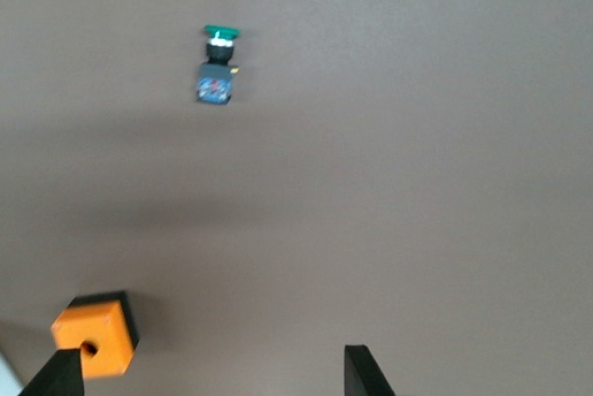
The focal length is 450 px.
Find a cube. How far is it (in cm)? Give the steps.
Position in the image: (97, 335)
Endpoints: (90, 296), (100, 376)
Size in the image = √((100 - 90)² + (376 - 296)²) = 81 px
Real size ≈ 9.8 cm
Depth = focal length · real size / size in the image = 450 · 9.8 / 81 = 54.4 cm
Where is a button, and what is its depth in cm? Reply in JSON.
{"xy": [215, 63], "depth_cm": 47.9}
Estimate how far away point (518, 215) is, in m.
0.516
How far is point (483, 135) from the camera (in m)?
0.492
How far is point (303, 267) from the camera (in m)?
0.550
